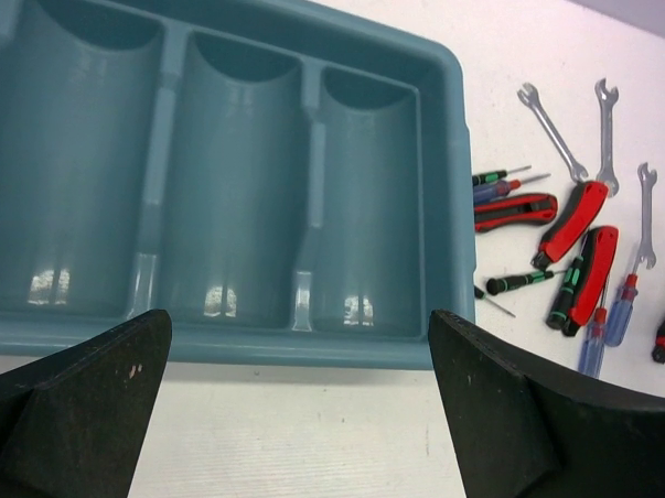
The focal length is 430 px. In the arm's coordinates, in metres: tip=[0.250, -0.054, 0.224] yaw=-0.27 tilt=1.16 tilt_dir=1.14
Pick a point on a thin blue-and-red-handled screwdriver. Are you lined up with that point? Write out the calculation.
Thin blue-and-red-handled screwdriver: at (484, 193)
Going straight down, the gripper lands at: (233, 345)
Offset right in the picture: about 0.281 m
Offset up in the picture: about 0.177 m
Picture right, in the arm's axes = (cos(yaw), sin(yaw)) = (cos(-0.27), sin(-0.27)) = (0.964, -0.267)
Picture up, in the arm's axes = (-sin(yaw), cos(yaw)) = (0.267, 0.964)
Move = offset right * picture right + offset up * picture up = 0.281 * (0.964, -0.267) + 0.177 * (0.267, 0.964) = (0.318, 0.096) m
Target = tip + move = (0.250, -0.054) + (0.318, 0.096) = (0.568, 0.042) m
Distance to move = sqrt(0.318^2 + 0.096^2) = 0.332 m
Lined up (within 0.02 m)? 0.332 >= 0.02, so no
